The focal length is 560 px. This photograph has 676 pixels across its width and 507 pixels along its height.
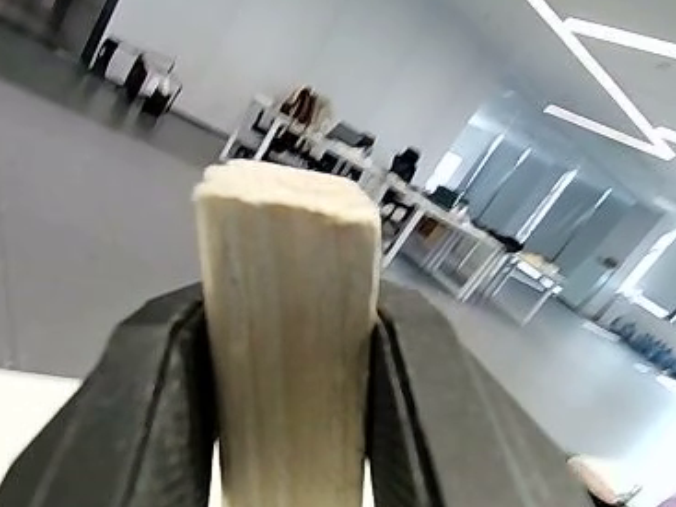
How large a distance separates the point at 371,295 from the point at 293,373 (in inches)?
0.63

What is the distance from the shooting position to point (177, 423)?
68mm

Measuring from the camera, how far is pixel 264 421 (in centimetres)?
8.1

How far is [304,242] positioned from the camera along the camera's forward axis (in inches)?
2.91

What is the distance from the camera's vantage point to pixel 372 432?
8.0 centimetres

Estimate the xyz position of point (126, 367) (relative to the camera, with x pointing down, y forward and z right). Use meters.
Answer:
(0.014, 0.068, -0.026)

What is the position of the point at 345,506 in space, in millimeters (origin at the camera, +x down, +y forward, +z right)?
(40, 86, 1)

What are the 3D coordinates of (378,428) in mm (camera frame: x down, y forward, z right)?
(24, 76, 6)

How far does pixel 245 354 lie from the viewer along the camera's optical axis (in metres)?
0.08

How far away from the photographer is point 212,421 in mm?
84

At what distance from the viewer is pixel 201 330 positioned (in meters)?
0.08

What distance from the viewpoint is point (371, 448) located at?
8.1 cm

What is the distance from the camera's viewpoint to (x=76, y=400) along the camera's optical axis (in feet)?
0.21
